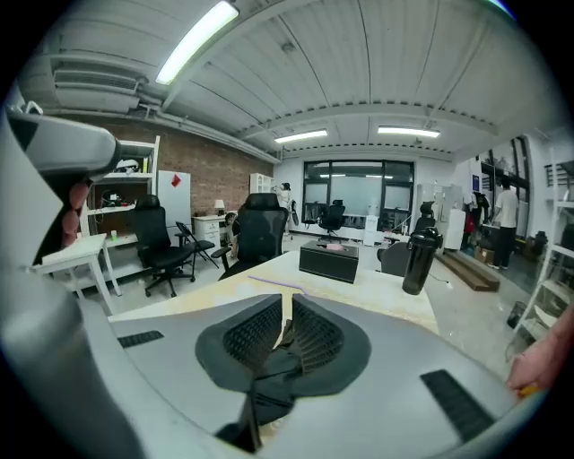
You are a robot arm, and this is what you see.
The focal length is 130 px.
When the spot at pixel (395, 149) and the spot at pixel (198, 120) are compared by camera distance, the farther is the spot at pixel (395, 149).
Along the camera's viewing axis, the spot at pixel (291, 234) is 4.70 m out.
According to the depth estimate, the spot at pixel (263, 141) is 3.61 m from the camera.
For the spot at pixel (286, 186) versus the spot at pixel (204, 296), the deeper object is the spot at pixel (286, 186).
